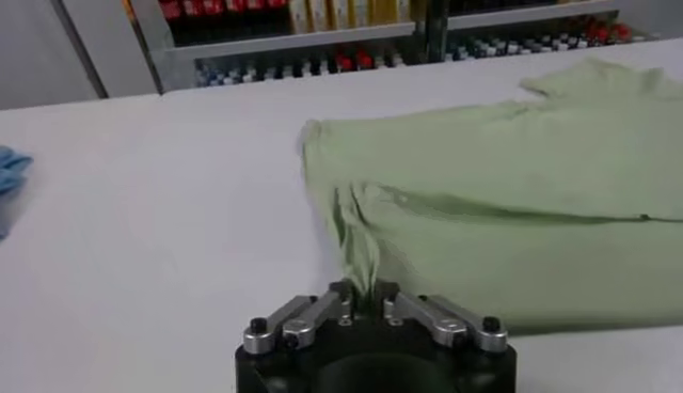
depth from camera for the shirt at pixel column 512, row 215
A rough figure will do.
32 cm.

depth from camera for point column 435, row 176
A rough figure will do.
37 cm.

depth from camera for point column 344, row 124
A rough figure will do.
48 cm.

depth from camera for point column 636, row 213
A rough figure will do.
31 cm.

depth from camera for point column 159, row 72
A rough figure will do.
122 cm.

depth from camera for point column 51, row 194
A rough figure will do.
42 cm.

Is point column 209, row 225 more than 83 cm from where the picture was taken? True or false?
False.

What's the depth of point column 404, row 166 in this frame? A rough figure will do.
40 cm.

